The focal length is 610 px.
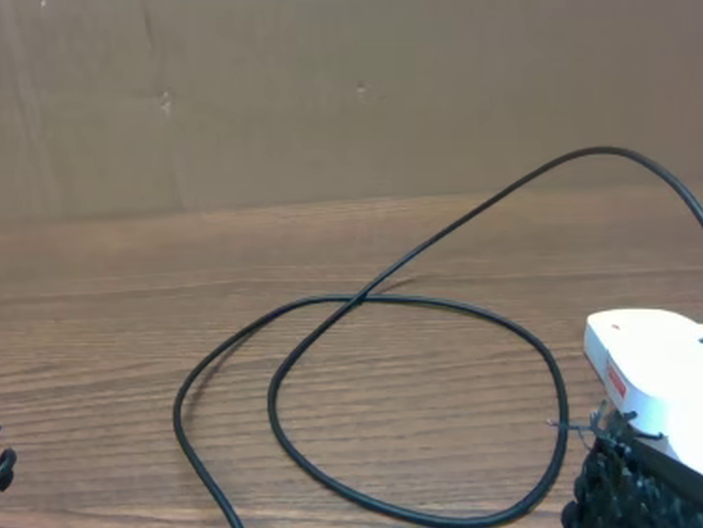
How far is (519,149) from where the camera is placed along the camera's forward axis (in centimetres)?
61.5

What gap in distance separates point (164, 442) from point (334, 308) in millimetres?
163

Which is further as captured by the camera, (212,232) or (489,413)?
(212,232)

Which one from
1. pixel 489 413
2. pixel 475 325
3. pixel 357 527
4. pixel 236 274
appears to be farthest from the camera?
pixel 236 274

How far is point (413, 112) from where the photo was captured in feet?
1.949

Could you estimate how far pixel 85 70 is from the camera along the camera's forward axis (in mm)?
570

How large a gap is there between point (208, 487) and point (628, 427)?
21.2 cm

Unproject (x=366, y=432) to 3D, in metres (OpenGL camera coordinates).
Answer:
(0.008, -0.096, -0.356)

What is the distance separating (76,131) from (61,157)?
3.6 cm

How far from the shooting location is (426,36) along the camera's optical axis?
56.1 centimetres

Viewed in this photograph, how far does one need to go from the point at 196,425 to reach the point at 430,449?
0.452 feet

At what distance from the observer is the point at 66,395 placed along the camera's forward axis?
392mm

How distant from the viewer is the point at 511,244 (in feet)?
1.759

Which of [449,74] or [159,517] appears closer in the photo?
[159,517]

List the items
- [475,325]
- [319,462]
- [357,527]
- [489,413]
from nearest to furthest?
1. [357,527]
2. [319,462]
3. [489,413]
4. [475,325]

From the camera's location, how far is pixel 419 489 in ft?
1.053

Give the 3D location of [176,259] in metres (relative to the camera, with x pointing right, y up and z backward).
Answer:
(-0.162, 0.004, -0.551)

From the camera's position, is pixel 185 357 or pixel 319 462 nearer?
pixel 319 462

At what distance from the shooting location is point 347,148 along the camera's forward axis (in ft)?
2.006

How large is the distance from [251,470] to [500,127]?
1.356 feet

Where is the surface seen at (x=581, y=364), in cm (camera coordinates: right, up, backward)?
(14.2, -6.2, -39.9)

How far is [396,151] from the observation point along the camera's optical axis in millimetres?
613

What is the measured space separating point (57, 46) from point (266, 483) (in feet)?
1.533
